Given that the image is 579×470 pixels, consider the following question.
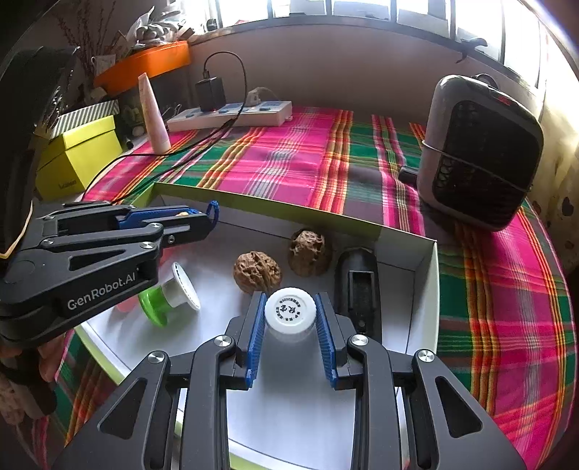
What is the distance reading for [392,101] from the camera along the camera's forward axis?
372mm

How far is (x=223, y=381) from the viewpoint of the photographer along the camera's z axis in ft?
0.208

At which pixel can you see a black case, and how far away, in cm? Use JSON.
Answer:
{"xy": [358, 289], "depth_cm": 11.6}

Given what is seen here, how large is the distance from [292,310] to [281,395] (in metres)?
0.050

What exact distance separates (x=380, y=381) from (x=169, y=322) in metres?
0.134

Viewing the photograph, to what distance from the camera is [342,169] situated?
0.748 ft

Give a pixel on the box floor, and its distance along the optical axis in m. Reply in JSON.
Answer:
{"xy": [308, 391], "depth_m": 0.102}

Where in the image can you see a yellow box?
(78, 159)

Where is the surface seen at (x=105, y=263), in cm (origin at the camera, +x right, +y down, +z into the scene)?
(-6.8, 0.8, 6.3)

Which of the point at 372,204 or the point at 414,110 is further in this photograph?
the point at 414,110

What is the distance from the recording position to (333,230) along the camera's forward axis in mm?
144

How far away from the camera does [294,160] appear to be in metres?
0.244

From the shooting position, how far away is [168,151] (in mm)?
315

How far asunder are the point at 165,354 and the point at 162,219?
8.2cm

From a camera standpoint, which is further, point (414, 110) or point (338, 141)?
point (414, 110)

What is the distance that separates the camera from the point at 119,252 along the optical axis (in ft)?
0.242

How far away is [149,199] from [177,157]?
142 millimetres

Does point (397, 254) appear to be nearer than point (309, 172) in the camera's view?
Yes

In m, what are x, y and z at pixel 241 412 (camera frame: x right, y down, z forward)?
(-0.025, 0.093, 0.095)

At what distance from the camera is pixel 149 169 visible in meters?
0.279

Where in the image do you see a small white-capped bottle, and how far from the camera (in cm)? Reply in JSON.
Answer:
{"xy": [288, 312], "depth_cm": 10.9}

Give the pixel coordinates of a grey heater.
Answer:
(481,155)
